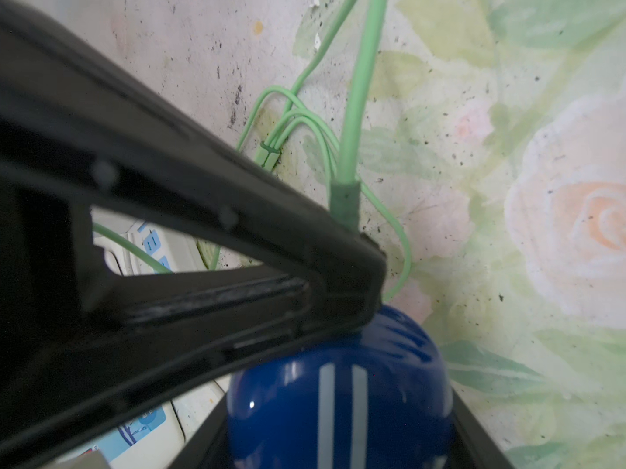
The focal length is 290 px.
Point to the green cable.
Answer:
(360, 93)

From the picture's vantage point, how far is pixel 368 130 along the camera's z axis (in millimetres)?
158

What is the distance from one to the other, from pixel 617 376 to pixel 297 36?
0.729 feet

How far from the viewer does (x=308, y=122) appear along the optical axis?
182mm

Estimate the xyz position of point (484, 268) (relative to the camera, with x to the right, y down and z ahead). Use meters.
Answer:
(0.083, 0.015, 0.134)

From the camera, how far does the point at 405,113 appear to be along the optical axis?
5.63 inches

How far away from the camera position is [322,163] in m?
0.182

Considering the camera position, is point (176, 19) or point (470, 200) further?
point (176, 19)

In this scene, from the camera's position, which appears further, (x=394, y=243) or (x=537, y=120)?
(x=394, y=243)

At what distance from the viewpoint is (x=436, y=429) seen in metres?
0.063

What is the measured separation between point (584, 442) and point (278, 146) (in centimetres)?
21.9

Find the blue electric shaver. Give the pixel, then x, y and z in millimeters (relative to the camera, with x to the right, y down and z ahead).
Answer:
[290, 410], at (-4, 35, 63)

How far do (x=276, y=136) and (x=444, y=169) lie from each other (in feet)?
0.373

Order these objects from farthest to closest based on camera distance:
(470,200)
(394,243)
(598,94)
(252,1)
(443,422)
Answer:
(252,1) > (394,243) > (470,200) > (598,94) > (443,422)

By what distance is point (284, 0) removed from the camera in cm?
17.5

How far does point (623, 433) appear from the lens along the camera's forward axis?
0.112m

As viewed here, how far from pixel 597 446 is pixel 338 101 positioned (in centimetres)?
19.9

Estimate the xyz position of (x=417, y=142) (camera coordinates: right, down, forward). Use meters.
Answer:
(0.053, -0.043, 0.142)

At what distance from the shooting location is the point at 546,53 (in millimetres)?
104
